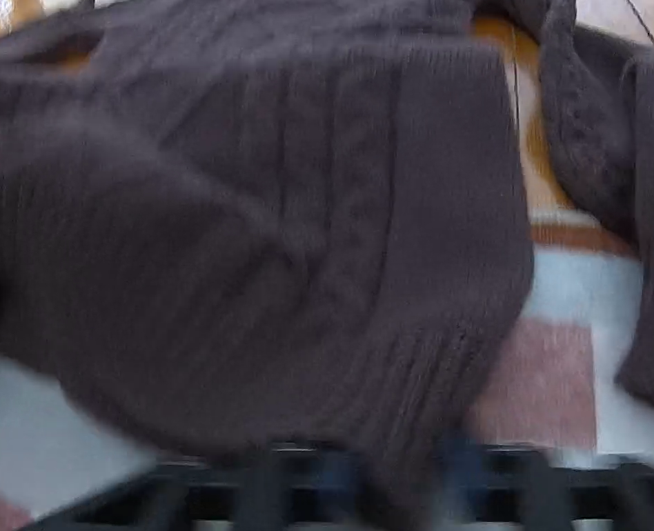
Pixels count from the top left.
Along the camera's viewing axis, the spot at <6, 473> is 16.9 centimetres out.
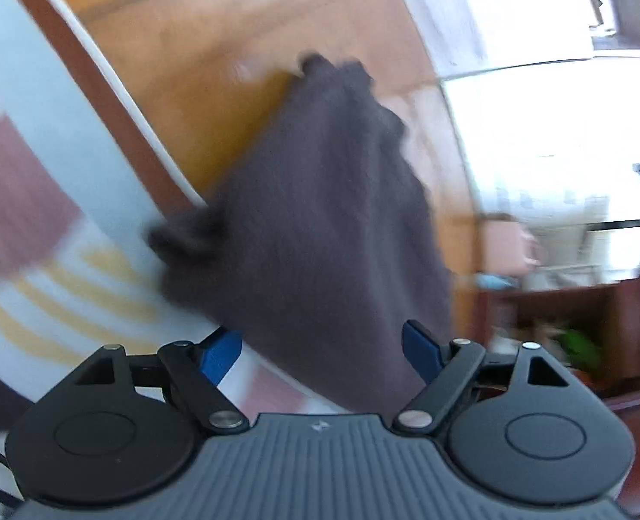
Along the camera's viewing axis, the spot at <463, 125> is 103.7 centimetres out.
